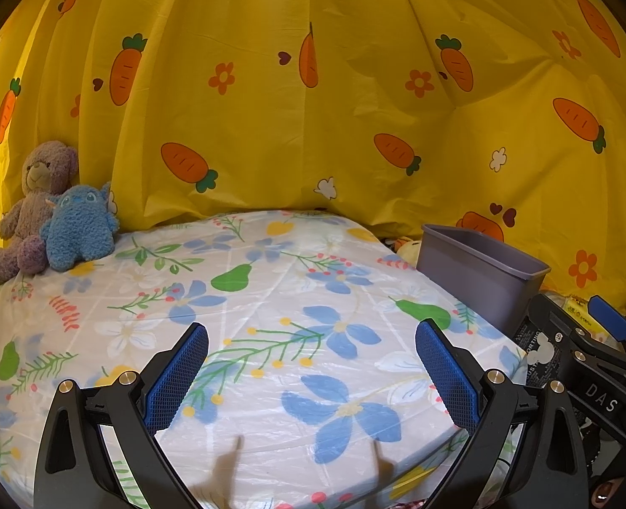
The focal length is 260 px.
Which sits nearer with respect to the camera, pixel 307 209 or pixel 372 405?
pixel 372 405

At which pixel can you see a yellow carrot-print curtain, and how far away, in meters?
[315, 111], 0.486 meters

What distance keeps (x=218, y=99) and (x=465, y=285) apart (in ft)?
2.063

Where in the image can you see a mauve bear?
(33,204)

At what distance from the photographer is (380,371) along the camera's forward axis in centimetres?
23.7

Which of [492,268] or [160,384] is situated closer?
[160,384]

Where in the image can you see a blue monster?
[81,229]

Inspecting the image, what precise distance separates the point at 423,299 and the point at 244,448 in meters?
0.311

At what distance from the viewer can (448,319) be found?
31.3 centimetres

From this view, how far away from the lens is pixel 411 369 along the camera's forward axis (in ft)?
0.778

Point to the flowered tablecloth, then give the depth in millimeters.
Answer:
(272, 314), 311 millimeters

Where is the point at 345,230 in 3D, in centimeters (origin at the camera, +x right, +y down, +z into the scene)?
(7.1, -5.2, 55.5)

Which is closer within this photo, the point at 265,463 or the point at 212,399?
the point at 265,463

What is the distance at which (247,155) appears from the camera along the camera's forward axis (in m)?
0.536

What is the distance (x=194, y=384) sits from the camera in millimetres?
200

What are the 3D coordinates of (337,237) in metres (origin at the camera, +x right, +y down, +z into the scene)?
(0.050, -0.035, 0.524)

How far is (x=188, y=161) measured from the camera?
536 mm

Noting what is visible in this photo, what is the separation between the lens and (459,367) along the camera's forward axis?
72 mm

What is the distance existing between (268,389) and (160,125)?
1.863 ft

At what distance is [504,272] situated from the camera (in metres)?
0.282

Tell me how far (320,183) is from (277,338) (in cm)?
39.9
